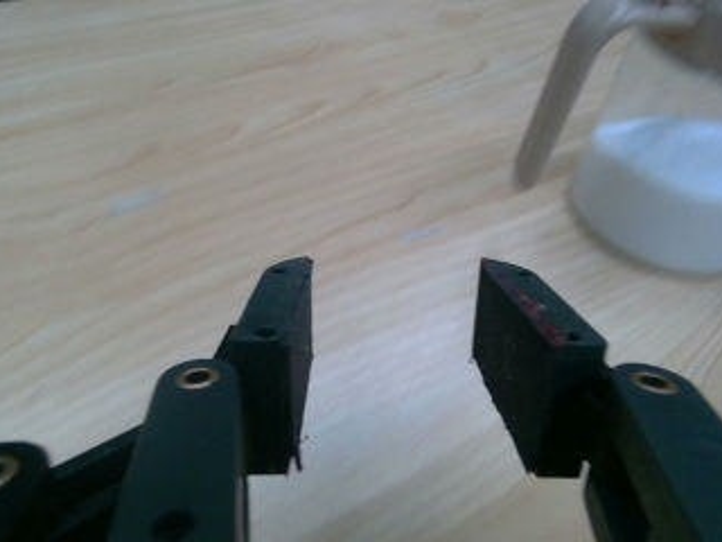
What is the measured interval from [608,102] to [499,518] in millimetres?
157

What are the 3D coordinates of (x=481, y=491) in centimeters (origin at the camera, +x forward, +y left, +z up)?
(13.9, -3.4, -6.2)

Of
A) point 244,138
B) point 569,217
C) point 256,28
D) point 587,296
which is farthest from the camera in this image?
point 256,28

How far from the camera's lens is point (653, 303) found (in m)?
0.187

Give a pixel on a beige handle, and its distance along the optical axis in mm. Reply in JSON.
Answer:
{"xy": [556, 102], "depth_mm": 167}

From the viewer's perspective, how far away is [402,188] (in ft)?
0.745

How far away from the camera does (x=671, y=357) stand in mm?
171

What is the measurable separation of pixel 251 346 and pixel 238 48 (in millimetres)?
296

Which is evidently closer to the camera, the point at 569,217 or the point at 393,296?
the point at 393,296

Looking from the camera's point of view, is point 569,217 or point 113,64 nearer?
point 569,217

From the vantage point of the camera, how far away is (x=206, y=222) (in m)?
0.207

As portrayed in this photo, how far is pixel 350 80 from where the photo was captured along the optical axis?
29.3 centimetres

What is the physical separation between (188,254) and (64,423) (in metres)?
0.075

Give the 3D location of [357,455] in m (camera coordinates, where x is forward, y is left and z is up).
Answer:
(0.144, 0.001, -0.054)

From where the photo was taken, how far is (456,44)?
33.2 centimetres

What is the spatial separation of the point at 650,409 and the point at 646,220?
148 millimetres

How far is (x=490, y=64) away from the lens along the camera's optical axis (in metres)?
0.313

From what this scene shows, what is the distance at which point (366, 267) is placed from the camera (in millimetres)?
194
